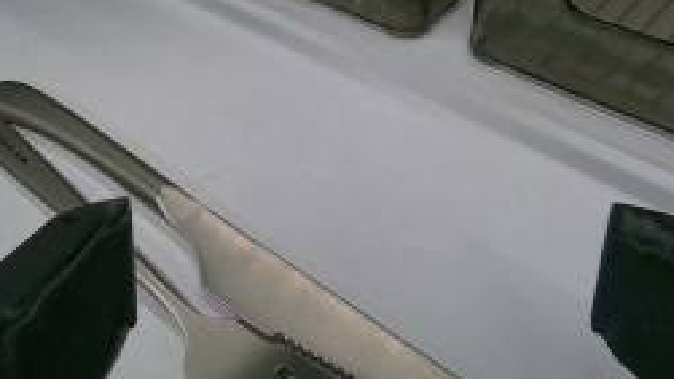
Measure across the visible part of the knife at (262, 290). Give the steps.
Physical span ≈ 2.0 cm
Endpoints: (244, 318), (283, 260)
Span in the image = √((283 - 244)² + (318 - 260)²) = 70 px
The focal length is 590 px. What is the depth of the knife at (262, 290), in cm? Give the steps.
Distance = focal length × physical span / span in the image = 590 × 2.0 / 70 = 16.9 cm
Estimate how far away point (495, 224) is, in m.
0.171
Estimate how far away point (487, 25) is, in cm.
21.3
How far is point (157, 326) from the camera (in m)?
0.157
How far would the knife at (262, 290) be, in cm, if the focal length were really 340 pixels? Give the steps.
Distance = focal length × physical span / span in the image = 340 × 2.0 / 70 = 9.7 cm
